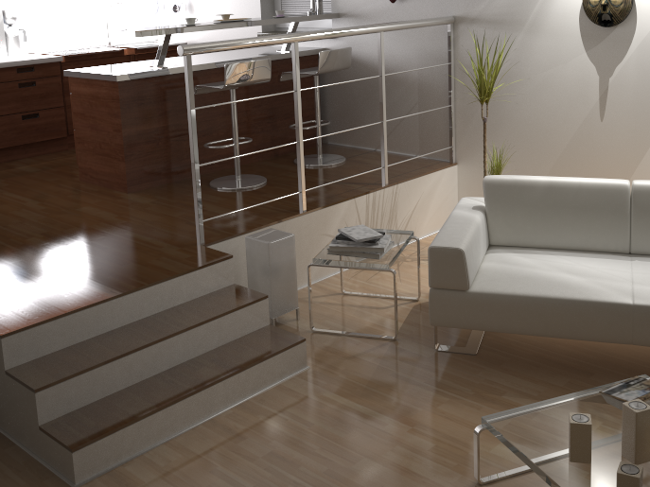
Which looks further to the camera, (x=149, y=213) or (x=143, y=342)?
(x=149, y=213)

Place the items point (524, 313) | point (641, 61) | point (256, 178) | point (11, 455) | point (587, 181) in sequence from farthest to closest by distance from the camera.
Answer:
point (256, 178)
point (641, 61)
point (587, 181)
point (524, 313)
point (11, 455)

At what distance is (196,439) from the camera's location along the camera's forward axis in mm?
3479

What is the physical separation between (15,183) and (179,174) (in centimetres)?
119

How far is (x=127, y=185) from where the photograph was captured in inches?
215

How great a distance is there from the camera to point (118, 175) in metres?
5.51

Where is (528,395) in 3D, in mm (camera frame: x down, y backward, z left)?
(644, -3686, -874)

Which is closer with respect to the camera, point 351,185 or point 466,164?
point 351,185

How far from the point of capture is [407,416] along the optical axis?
3.57 metres

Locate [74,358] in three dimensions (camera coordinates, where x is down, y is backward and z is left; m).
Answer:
(0.47, -3.52, 1.03)

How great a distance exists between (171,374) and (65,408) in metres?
0.47

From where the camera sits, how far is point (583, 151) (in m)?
5.22

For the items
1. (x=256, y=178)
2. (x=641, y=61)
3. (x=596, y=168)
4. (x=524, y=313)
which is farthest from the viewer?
(x=256, y=178)

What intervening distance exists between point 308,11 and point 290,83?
23.1 inches

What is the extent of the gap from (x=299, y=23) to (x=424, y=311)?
10.7 feet

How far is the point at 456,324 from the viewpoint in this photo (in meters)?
3.90

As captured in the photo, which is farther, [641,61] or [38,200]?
[38,200]

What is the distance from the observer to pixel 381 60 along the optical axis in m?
5.15

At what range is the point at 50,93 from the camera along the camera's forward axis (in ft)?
22.1

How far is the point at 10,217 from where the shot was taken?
5.04m

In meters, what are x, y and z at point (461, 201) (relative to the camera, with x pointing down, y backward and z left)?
(-0.23, -4.49, -0.74)

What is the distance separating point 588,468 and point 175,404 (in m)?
1.61

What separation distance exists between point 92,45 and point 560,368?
522 centimetres
